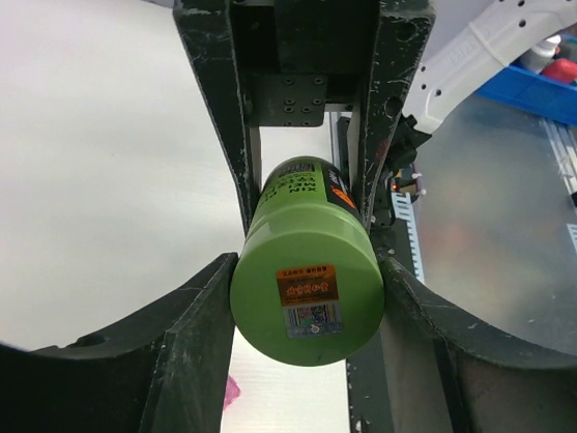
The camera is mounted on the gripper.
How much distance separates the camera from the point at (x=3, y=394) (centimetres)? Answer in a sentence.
I'd estimate 4.1 centimetres.
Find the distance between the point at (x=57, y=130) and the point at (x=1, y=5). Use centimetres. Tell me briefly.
Best guess: 21.2 centimetres.
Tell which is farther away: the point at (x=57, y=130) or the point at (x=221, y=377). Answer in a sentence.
That's the point at (x=57, y=130).
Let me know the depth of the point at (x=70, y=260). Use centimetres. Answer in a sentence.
The point at (x=70, y=260) sits about 43.7 centimetres away.
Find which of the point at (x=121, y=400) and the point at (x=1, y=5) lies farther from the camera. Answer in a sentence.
The point at (x=1, y=5) is the farther one.
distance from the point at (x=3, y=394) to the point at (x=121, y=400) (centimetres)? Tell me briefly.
About 2.0 centimetres.
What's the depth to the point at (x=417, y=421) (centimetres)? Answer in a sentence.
I'd estimate 9.1 centimetres.
